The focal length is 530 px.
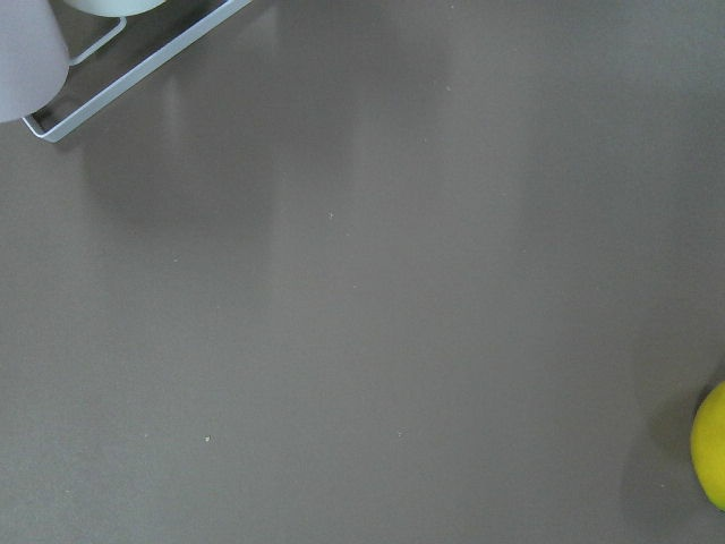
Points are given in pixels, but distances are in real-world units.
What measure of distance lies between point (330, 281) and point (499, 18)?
0.200m

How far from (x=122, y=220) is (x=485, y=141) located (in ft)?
0.775

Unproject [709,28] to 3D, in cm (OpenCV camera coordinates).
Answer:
(22.8, -16.2, 34.3)

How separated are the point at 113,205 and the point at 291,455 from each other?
19.5 cm

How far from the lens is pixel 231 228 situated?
0.336m

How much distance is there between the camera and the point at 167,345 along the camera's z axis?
0.337 metres

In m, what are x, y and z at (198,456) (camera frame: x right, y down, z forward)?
(-0.106, 0.117, 0.340)

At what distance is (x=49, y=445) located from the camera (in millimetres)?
336

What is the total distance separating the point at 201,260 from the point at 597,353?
26.6cm

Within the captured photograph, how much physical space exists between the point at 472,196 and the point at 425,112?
0.062m

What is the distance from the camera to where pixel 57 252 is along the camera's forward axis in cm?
33.1

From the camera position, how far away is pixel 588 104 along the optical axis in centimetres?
34.2

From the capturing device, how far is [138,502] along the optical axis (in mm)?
340

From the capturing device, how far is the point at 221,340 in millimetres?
338

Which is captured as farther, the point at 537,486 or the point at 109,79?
the point at 537,486

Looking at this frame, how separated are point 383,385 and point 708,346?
22.1cm

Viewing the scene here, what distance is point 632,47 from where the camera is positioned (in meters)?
0.342

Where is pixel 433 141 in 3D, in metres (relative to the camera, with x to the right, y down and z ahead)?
(0.045, -0.086, 0.339)

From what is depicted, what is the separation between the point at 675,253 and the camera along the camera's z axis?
1.147 feet
